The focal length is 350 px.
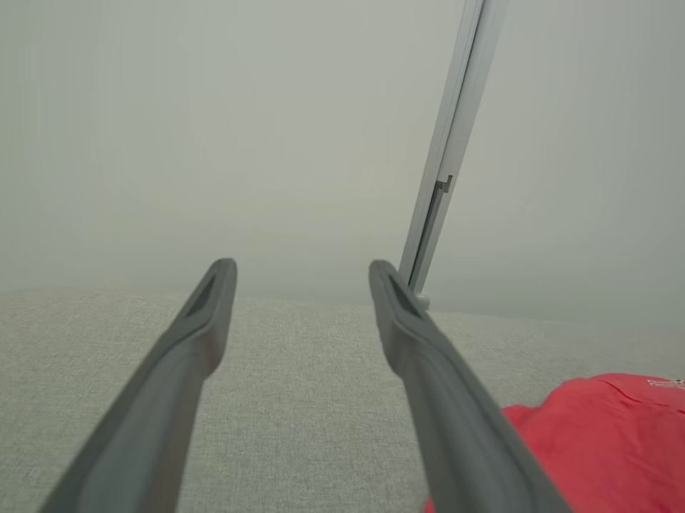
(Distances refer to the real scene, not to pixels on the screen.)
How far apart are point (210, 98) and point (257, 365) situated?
48.3cm

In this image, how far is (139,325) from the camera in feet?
1.143

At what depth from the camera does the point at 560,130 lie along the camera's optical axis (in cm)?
67.1

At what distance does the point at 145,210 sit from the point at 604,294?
1024mm

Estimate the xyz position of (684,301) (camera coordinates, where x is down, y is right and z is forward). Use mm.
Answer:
(107, 820, 872)

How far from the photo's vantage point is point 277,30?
54.9 cm

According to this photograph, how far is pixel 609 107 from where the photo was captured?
66.0cm

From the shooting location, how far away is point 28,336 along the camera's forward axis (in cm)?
30.5

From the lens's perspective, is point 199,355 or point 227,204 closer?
point 199,355

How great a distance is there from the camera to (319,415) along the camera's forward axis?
277mm

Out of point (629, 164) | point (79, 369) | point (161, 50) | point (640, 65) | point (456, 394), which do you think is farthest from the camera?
point (629, 164)

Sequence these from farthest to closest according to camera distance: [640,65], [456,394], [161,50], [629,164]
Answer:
[629,164]
[640,65]
[161,50]
[456,394]

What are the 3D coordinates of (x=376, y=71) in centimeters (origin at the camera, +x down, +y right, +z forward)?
(-31.9, 5.7, 59.3)

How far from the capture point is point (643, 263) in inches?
32.06

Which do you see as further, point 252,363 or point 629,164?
point 629,164

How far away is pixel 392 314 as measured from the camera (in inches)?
3.31

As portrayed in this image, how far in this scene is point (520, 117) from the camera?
65.3cm

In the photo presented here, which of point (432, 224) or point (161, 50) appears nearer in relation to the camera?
point (161, 50)

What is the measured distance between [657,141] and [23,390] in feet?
3.375

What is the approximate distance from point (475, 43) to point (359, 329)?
0.528 metres

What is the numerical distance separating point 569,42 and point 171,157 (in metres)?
0.731

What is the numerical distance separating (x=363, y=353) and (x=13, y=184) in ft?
2.385

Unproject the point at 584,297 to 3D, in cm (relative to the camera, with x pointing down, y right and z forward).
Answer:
(9.4, 55.2, 83.7)
